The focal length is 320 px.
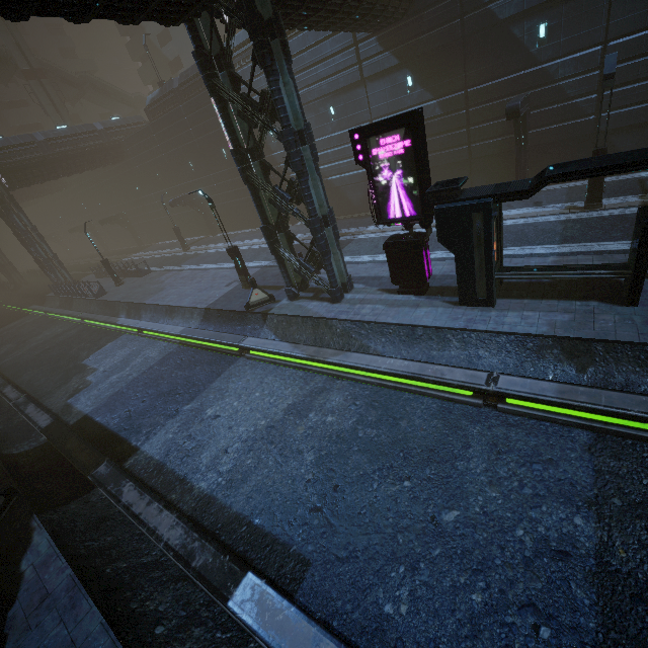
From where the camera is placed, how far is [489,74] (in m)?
17.5

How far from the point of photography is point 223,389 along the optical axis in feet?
42.5

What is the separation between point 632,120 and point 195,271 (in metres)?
27.4

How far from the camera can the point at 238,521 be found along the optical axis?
802 cm

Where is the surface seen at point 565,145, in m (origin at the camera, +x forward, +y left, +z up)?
(17.50, -13.04, 9.65)

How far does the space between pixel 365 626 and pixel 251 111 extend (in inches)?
548

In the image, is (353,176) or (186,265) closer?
(353,176)

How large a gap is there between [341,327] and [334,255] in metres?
3.14

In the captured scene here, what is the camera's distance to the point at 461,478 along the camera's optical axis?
7.35m

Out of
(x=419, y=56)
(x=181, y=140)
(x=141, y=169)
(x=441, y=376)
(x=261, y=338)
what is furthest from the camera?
(x=141, y=169)

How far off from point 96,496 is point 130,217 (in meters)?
45.6

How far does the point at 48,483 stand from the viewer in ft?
34.9

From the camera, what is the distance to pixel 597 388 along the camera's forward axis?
7438 mm

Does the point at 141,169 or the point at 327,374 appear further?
the point at 141,169

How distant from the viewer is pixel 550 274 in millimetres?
9539

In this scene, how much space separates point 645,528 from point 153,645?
8.98 metres

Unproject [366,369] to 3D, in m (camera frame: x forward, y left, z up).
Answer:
(10.48, -1.36, -1.46)

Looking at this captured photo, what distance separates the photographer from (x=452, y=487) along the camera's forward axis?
724 cm

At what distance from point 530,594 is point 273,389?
8.73 metres

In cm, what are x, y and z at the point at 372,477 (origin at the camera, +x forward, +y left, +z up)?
(799, -119, -378)

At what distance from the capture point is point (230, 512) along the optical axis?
8.29 metres

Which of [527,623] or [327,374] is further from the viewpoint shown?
[327,374]

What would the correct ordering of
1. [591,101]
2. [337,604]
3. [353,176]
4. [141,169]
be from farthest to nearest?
[141,169]
[353,176]
[591,101]
[337,604]
